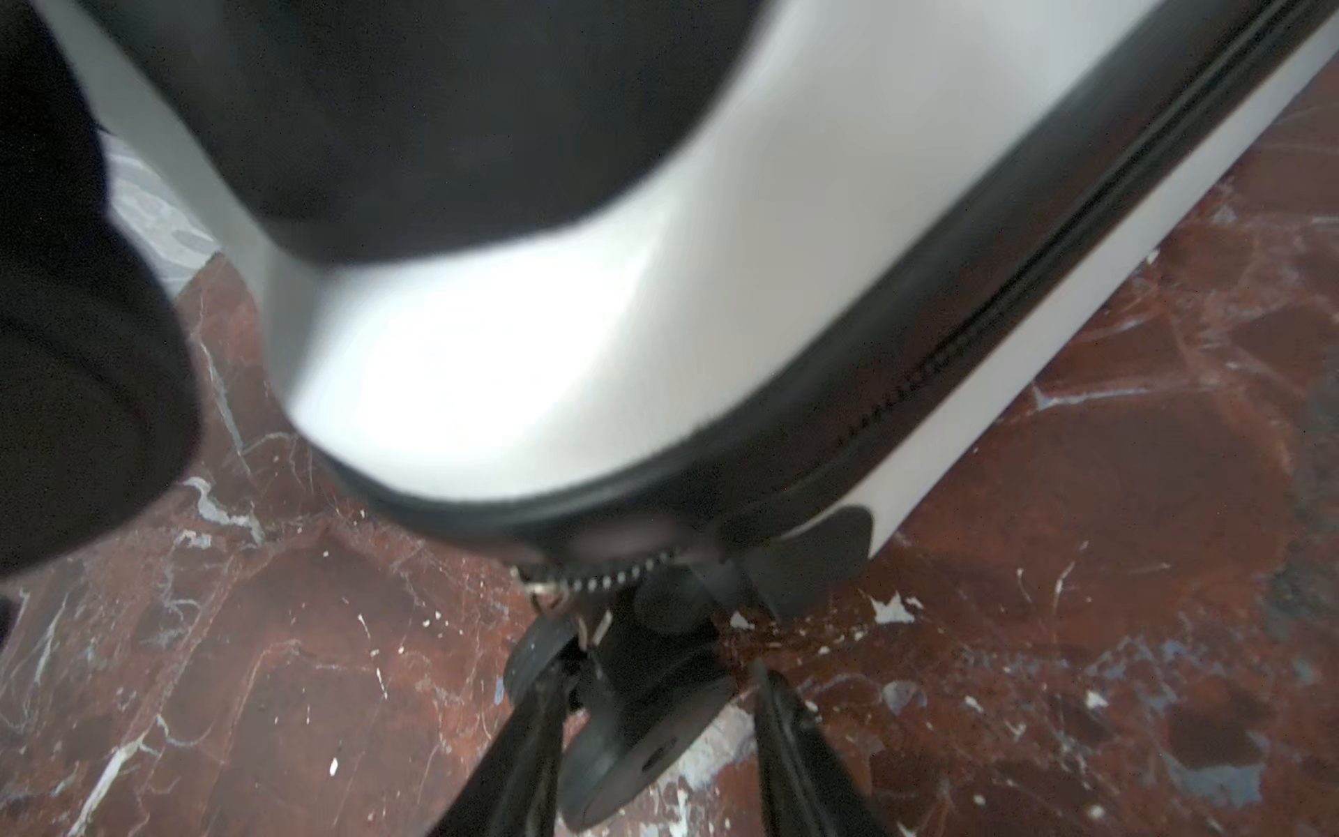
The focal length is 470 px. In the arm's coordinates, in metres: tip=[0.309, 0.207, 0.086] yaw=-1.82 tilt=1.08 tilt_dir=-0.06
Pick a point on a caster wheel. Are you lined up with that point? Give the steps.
Caster wheel: at (634, 739)
Going straight down, the gripper lands at: (698, 707)
Error right in the picture: about -0.013 m
Error up in the picture: about -0.007 m
Picture right, in the arm's axes = (cos(yaw), sin(yaw)) = (cos(-1.82), sin(-1.82)) = (-0.247, -0.969)
Picture up, in the arm's axes = (-sin(yaw), cos(yaw)) = (0.969, -0.247)
Move = error right * picture right + error up * picture up = -0.013 * (-0.247, -0.969) + (-0.007) * (0.969, -0.247) = (-0.004, 0.014) m
New position = tip + move = (0.309, 0.207) + (-0.004, 0.014) = (0.305, 0.221) m
Length of the move = sqrt((-0.004)^2 + 0.014^2) = 0.015 m
Lined up (within 0.02 m)? 0.015 < 0.02, so yes
